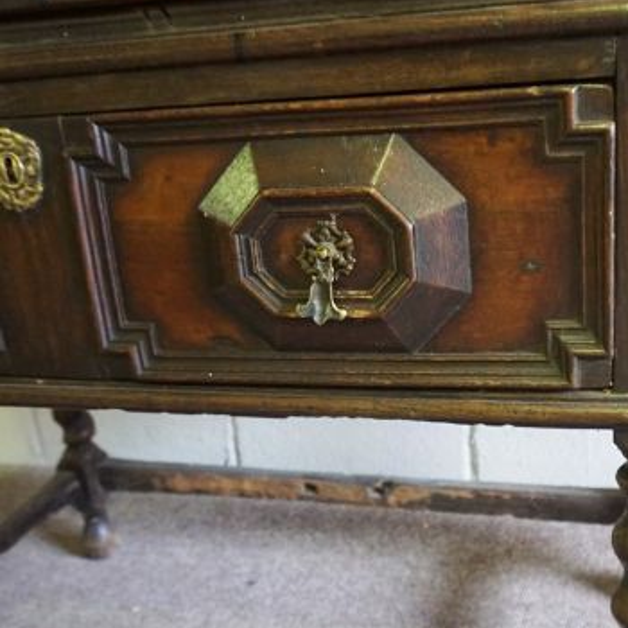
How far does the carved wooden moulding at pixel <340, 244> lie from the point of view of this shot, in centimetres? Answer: The depth is 96.4 centimetres.
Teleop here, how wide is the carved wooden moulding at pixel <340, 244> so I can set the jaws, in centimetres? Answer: That'd be about 19.7 centimetres.
